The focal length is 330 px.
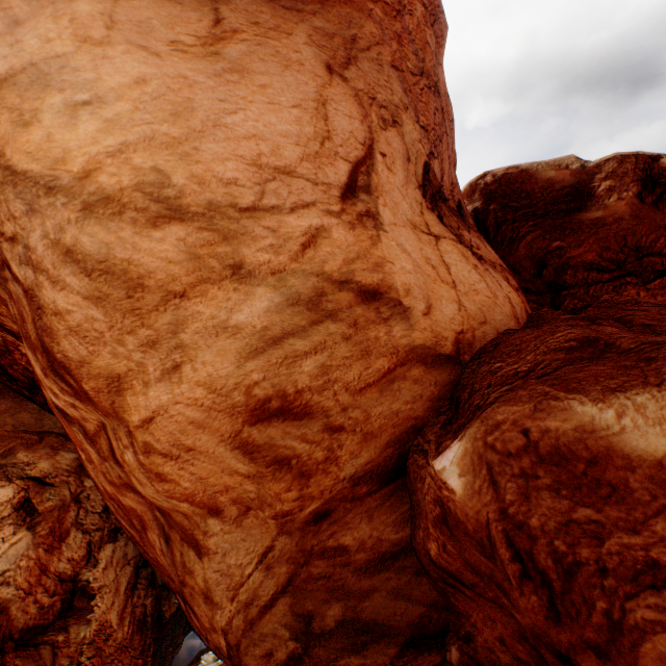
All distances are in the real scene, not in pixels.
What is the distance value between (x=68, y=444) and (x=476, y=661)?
1418cm

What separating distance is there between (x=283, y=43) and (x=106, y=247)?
20.2ft

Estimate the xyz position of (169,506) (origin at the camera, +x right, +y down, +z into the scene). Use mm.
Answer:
(-3440, 3636, 6988)

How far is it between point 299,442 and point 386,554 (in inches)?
126

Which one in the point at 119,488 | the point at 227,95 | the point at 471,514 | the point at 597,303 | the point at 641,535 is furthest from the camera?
the point at 119,488

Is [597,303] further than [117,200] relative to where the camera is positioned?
Yes

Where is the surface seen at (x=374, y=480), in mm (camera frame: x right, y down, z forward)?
(852, 3050, 6898)

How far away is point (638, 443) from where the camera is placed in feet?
13.3

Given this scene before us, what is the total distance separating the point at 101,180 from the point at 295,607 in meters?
8.90

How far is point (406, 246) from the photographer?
7.51m

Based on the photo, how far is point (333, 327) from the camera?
6.34 meters

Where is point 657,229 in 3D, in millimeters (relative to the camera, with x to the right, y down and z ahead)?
(15225, -4863, 15641)

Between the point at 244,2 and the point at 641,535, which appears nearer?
the point at 641,535

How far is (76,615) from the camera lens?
962 centimetres

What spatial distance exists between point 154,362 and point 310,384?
9.47 ft

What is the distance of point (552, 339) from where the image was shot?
19.6 ft

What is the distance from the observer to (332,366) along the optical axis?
6109 mm

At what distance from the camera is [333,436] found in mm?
6527

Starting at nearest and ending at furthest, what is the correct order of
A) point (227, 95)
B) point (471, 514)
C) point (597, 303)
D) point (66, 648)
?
1. point (471, 514)
2. point (227, 95)
3. point (597, 303)
4. point (66, 648)

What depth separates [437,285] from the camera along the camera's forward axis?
24.7 feet

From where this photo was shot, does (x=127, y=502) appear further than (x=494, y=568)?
Yes

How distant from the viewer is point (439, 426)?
6.62 metres

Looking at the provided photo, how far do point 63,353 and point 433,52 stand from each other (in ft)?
45.9
